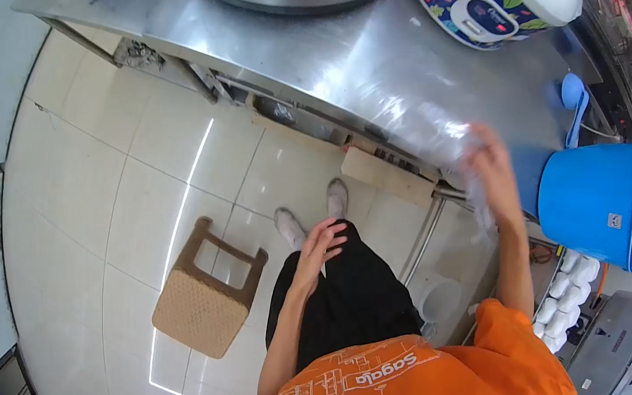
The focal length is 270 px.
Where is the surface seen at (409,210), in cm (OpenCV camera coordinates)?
(43.3, 6.2, 120.1)

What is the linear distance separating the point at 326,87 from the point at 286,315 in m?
0.354

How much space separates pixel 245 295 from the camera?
0.854 meters

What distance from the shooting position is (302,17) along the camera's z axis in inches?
13.23

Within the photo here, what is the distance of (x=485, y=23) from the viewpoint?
0.283 metres

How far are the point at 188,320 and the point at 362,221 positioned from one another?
0.872 m

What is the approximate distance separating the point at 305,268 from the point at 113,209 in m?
1.215

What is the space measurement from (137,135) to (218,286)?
2.828ft

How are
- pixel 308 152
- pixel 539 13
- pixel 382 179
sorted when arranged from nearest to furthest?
pixel 539 13 < pixel 382 179 < pixel 308 152

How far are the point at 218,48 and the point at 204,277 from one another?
69.1cm

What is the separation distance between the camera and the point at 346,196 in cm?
122.1

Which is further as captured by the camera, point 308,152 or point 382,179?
point 308,152

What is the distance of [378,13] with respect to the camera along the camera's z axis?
1.171 ft

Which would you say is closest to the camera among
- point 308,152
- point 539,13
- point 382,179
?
point 539,13

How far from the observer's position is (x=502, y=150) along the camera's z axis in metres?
0.263

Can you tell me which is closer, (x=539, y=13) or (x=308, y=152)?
(x=539, y=13)

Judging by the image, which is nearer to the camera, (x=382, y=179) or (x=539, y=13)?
(x=539, y=13)

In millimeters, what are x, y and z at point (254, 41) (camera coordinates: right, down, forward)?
(-90, -217, 329)

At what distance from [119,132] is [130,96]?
0.607 feet

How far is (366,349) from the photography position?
1.025ft

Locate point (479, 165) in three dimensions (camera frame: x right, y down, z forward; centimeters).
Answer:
(18.8, -3.4, 27.0)

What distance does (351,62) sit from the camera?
364 millimetres

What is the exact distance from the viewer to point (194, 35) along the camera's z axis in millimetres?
308
